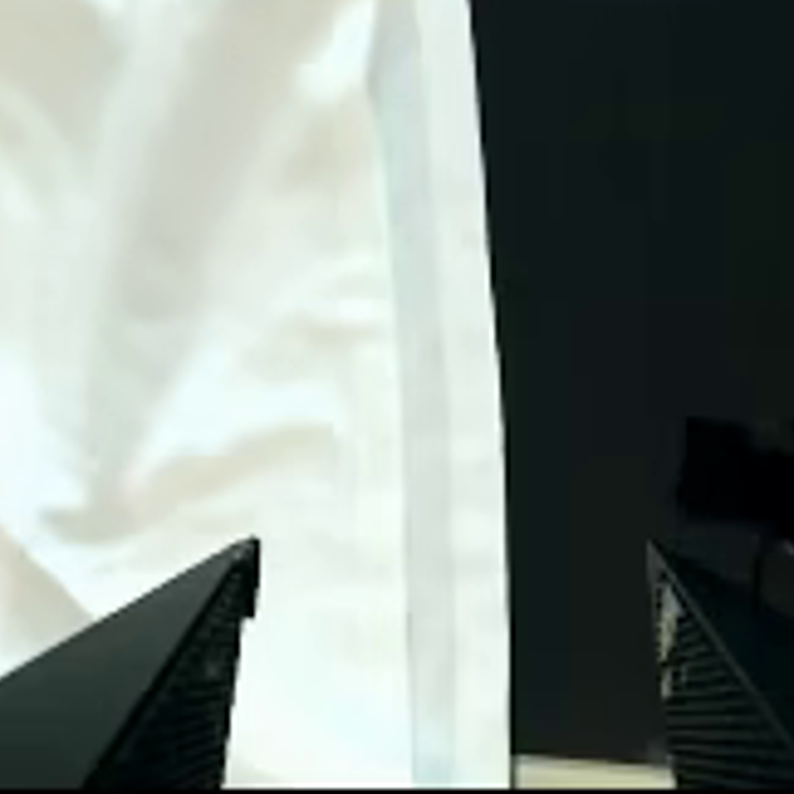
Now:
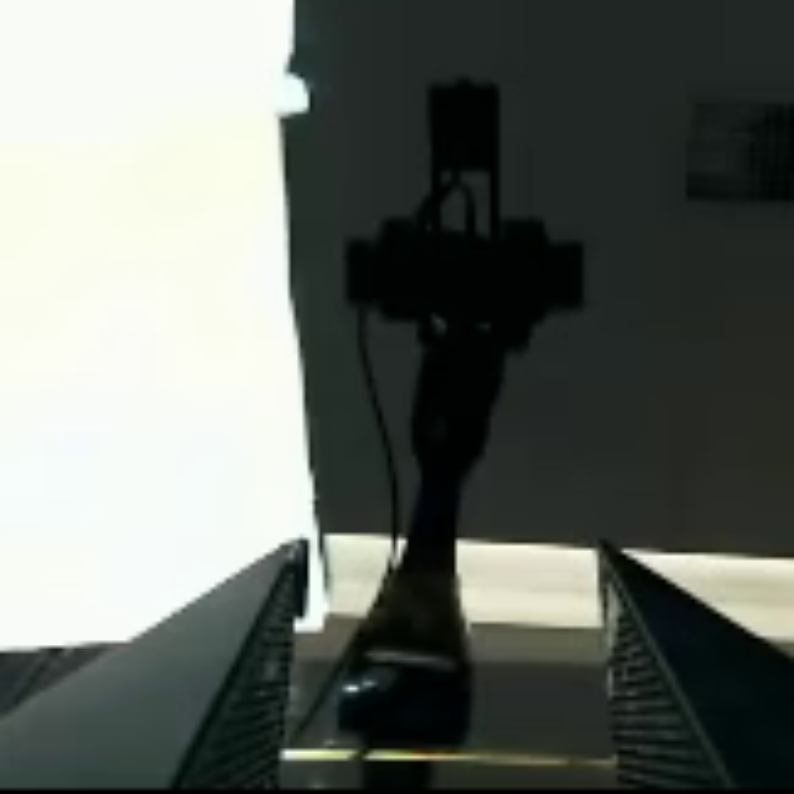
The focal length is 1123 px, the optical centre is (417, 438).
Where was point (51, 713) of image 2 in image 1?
on the gripper
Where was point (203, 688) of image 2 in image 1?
on the gripper
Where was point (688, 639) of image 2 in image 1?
on the gripper
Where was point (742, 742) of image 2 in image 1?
on the gripper
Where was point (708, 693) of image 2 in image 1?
on the gripper
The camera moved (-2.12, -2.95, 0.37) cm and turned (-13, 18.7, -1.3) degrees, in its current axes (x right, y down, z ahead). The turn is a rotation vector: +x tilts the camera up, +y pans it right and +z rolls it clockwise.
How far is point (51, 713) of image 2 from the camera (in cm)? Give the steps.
In image 1: it moves with the camera, so can't triangulate
Estimated depth ≈ 11.2 cm
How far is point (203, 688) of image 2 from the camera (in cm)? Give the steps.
In image 1: it moves with the camera, so can't triangulate
Estimated depth ≈ 12.0 cm
